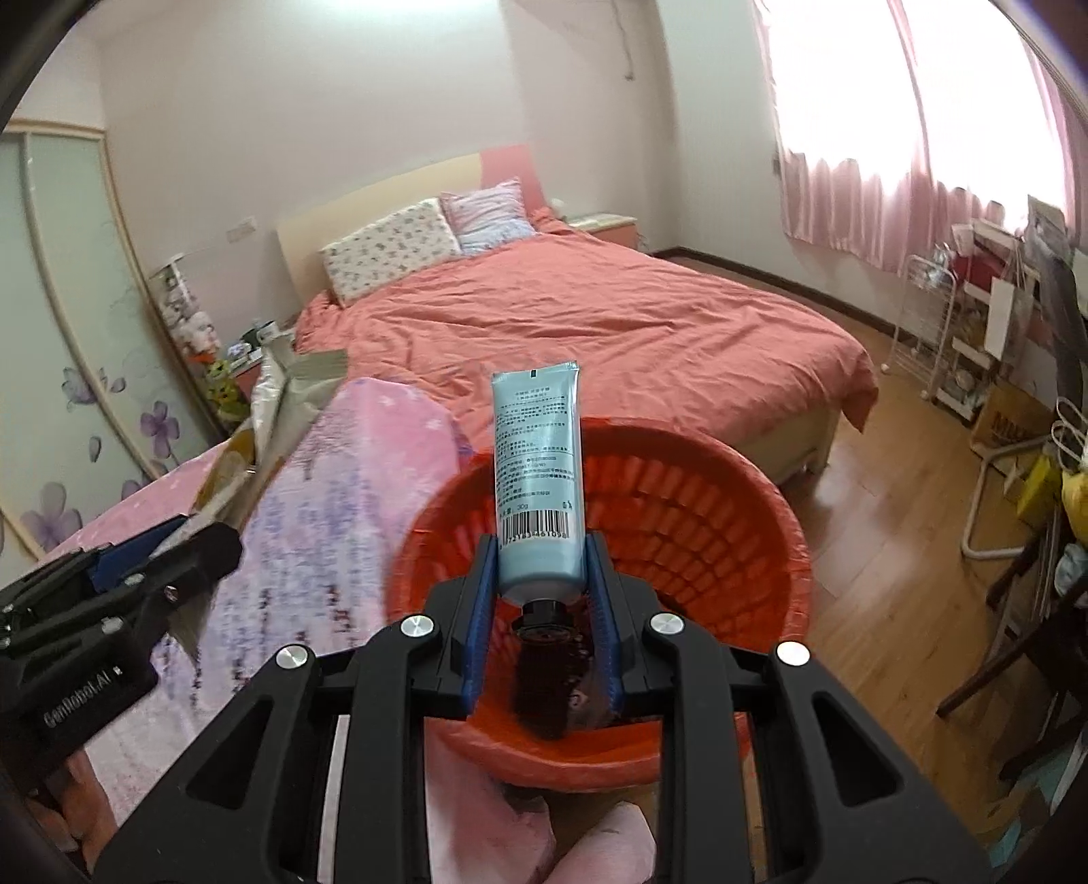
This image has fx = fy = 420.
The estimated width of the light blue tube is 25 mm.
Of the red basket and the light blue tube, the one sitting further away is the red basket.
